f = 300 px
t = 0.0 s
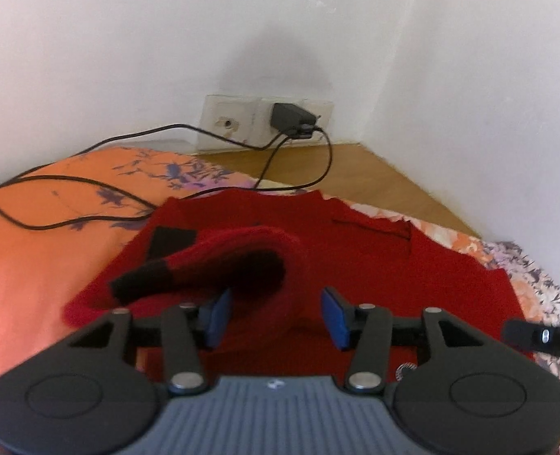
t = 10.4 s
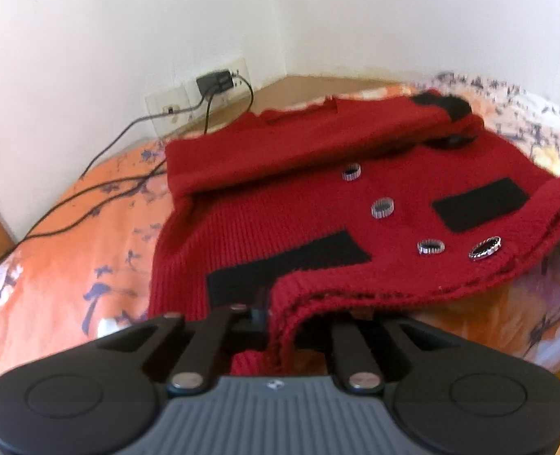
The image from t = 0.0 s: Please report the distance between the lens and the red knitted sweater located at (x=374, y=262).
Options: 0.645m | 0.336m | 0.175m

0.336m

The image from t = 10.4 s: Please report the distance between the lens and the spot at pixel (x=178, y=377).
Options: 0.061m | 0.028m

0.061m

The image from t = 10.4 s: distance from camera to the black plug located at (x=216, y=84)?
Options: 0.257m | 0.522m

0.522m

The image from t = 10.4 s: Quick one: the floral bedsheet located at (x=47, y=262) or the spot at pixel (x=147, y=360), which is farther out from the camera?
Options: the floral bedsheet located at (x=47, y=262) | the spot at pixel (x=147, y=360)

the floral bedsheet located at (x=47, y=262)

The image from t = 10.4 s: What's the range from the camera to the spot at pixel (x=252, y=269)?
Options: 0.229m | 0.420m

0.229m

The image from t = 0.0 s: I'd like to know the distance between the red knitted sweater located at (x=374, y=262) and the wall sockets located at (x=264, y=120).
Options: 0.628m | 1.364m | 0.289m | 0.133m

0.289m

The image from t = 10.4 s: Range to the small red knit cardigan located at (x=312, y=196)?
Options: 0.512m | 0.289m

0.289m

